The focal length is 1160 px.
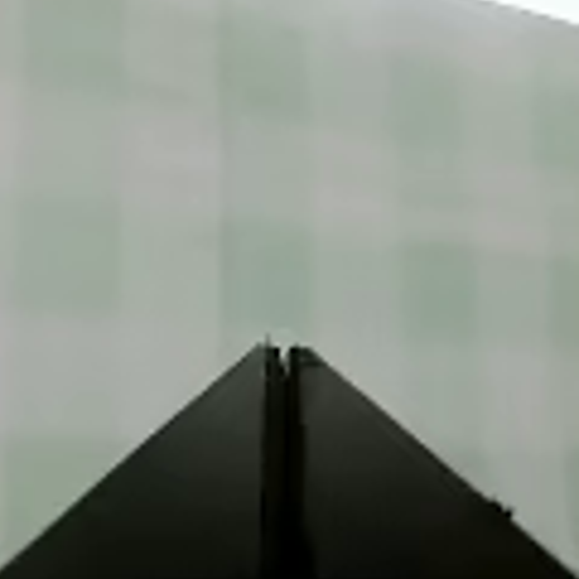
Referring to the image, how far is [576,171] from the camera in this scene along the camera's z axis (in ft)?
1.70

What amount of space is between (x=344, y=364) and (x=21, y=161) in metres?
0.14

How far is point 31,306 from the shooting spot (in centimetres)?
39.0

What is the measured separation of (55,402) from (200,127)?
116 millimetres

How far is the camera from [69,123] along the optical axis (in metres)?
0.41

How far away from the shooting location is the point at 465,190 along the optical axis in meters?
0.49

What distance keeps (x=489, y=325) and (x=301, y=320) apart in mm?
88

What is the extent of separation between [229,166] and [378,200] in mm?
66

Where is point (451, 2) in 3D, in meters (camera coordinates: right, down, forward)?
(0.071, -0.127, 0.504)

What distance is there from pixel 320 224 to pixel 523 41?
0.15 metres

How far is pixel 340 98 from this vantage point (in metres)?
0.47

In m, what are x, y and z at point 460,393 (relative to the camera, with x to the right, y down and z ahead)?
(0.068, 0.041, 0.465)

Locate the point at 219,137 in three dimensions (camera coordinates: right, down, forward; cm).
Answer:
(-2.6, -5.7, 43.6)

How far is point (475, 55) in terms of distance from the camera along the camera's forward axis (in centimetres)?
50.4

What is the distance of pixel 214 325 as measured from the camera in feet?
1.38

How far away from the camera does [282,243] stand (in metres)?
0.44

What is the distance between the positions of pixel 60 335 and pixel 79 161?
6.2cm

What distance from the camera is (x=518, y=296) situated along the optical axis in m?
0.49
